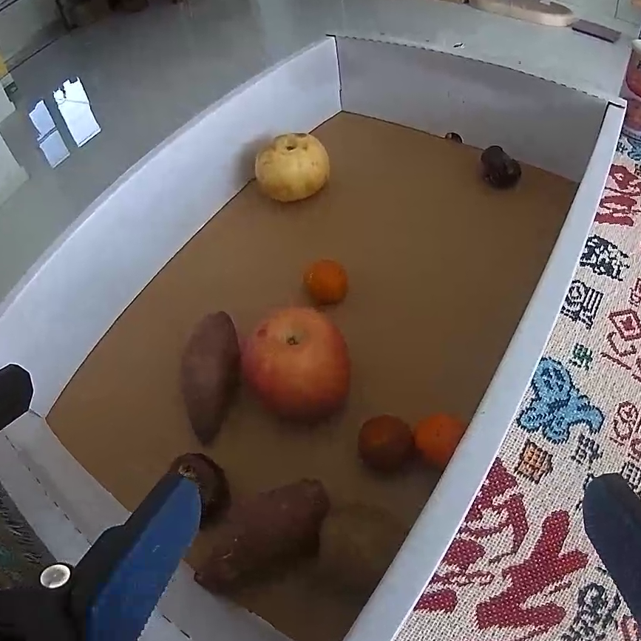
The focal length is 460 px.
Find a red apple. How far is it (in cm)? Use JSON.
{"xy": [296, 361], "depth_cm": 24.6}
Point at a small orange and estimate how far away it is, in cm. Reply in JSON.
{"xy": [325, 282], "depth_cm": 31.4}
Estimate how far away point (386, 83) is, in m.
0.413
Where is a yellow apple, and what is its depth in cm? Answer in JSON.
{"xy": [293, 165], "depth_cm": 35.5}
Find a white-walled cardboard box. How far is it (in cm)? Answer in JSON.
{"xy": [537, 311], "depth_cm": 20.5}
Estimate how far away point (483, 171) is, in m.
0.392
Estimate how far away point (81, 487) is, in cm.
23.5
